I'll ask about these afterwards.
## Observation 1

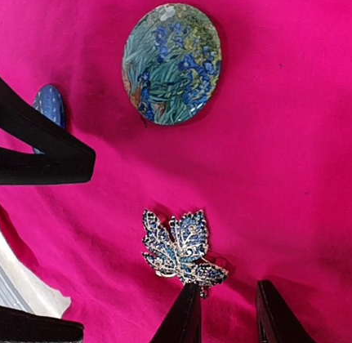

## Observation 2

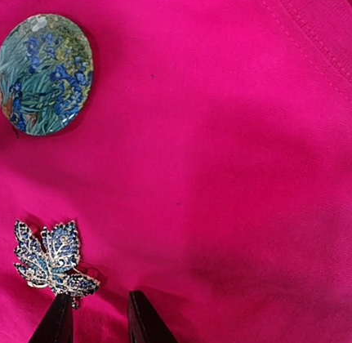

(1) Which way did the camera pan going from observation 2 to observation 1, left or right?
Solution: Left
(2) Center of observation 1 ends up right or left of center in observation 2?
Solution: Left
